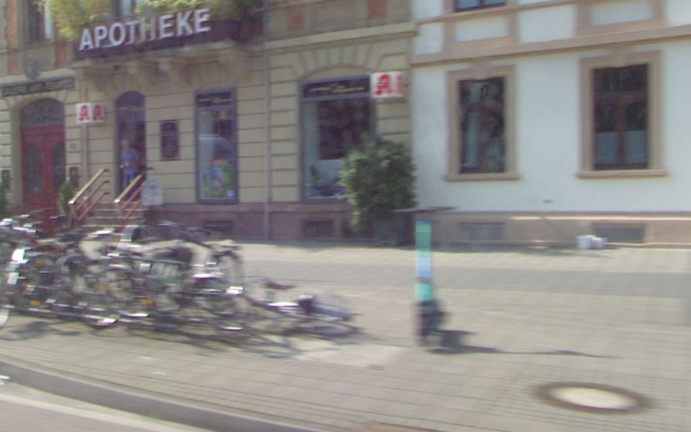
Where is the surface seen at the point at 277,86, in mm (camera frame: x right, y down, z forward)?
(-1639, -2964, 17603)

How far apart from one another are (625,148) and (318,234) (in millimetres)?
6528

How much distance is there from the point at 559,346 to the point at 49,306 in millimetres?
5261

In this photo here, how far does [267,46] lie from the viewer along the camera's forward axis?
17.5 meters

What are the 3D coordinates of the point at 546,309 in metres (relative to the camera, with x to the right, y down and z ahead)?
(2.35, 1.06, 9.38)

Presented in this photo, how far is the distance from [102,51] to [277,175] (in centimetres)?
641

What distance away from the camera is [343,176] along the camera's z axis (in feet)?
51.1

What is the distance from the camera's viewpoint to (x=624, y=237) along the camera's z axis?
15.0 m

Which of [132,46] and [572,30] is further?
[132,46]

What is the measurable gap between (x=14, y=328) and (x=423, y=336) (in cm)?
427

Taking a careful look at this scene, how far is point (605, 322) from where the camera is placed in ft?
28.1

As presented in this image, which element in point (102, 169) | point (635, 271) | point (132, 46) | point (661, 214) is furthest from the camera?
point (102, 169)

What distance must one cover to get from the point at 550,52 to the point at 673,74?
216cm

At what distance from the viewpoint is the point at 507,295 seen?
1027 cm

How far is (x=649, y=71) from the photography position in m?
14.8

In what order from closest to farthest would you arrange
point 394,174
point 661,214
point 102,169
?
1. point 661,214
2. point 394,174
3. point 102,169

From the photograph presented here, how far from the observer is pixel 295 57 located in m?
17.4

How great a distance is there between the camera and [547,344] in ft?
23.8

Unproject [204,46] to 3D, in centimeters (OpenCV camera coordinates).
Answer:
(-334, -383, 1724)

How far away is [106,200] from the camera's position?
19816 mm

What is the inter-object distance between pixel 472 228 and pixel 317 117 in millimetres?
5738

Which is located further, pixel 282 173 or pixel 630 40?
pixel 282 173
